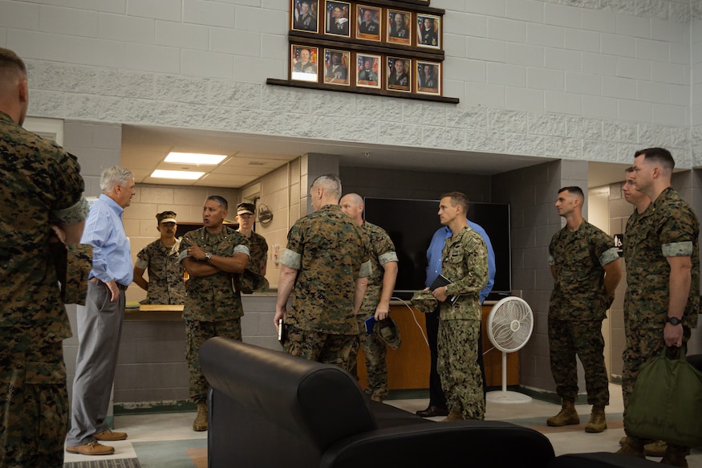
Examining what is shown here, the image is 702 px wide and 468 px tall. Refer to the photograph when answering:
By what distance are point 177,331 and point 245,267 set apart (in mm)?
1321

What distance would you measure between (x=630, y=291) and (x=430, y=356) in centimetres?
277

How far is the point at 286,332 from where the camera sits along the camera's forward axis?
4.71 m

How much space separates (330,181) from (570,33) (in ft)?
11.8

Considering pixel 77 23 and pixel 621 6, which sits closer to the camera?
pixel 77 23

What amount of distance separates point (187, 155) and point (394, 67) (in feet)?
7.58

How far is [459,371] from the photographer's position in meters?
5.14

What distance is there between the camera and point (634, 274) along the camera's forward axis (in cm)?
439

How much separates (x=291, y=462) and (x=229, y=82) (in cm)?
394

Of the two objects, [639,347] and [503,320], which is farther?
[503,320]

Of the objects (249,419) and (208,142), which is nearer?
(249,419)

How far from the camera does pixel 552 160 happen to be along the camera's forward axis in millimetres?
7064

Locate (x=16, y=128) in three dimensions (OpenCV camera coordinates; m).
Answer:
(-1.03, -0.33, 2.27)

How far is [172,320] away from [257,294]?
76 centimetres

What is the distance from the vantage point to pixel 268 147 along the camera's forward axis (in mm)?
6578

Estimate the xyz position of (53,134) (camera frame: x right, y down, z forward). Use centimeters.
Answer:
(-221, -74, 546)

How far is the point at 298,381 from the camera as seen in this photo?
2.29m

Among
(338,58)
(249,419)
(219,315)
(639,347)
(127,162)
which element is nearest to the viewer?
(249,419)

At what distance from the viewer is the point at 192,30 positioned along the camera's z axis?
577 centimetres

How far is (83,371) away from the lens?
4499mm

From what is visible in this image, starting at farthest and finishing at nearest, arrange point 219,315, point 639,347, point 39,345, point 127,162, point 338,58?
point 127,162
point 338,58
point 219,315
point 639,347
point 39,345

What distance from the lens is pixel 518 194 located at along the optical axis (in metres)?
7.77

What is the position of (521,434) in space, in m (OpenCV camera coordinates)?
(0.54, 0.64, 2.34)
